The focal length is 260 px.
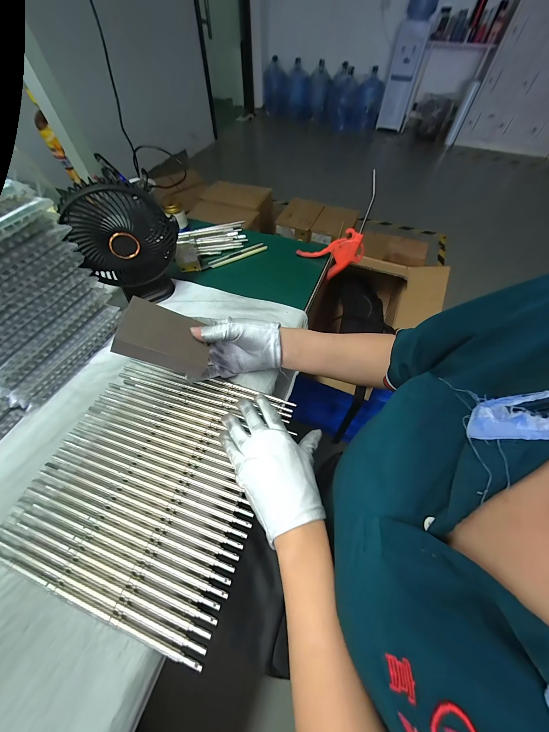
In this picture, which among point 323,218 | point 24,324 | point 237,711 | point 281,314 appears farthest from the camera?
point 323,218

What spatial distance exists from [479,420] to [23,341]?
0.472m

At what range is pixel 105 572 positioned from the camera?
257 mm

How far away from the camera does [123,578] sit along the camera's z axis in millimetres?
254

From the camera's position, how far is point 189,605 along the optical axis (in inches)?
9.52

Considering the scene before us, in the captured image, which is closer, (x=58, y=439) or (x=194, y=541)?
(x=194, y=541)

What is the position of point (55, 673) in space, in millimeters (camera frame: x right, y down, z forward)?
(-189, 265, 223)

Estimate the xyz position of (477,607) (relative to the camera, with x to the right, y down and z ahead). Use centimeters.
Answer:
(10.9, 13.0, 13.8)

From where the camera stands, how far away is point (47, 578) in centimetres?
25.7

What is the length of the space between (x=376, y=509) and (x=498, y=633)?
0.288 ft

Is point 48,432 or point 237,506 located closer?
point 237,506

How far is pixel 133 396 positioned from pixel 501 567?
1.322 feet

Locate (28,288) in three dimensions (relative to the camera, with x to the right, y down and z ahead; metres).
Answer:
(-0.292, -0.092, 0.305)

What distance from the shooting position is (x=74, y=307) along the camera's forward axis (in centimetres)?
36.2

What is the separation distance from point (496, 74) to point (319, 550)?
78.42 inches

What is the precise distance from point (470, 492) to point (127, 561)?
0.312 meters

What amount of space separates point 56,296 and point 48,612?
0.345m

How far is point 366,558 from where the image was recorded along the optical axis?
0.195 m

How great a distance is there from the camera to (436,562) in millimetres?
159

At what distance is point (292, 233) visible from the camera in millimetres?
1293

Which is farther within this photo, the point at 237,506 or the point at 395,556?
the point at 237,506

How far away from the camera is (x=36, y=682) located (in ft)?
0.723

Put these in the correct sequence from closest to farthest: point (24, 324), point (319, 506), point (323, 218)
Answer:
point (319, 506) → point (24, 324) → point (323, 218)
